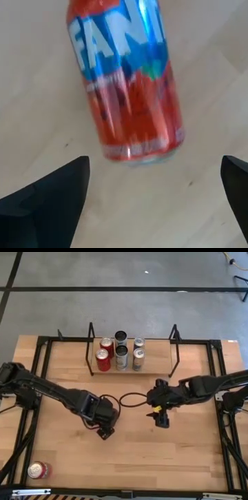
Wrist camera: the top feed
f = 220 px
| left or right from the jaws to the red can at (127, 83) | Left |
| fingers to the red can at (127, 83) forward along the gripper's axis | 1.5 in |
